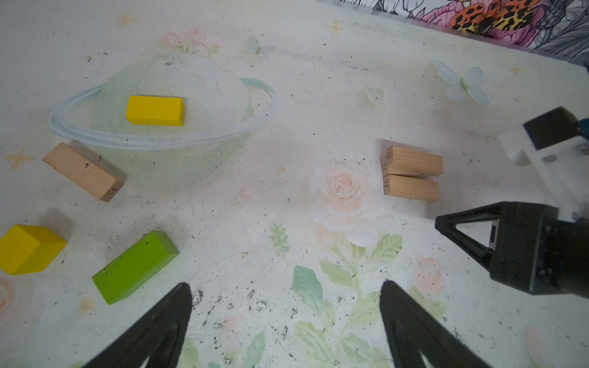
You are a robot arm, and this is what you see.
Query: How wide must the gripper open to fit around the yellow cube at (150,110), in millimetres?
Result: 33
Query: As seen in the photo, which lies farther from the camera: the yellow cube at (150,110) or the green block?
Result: yellow cube
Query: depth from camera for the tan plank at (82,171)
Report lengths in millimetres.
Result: 224
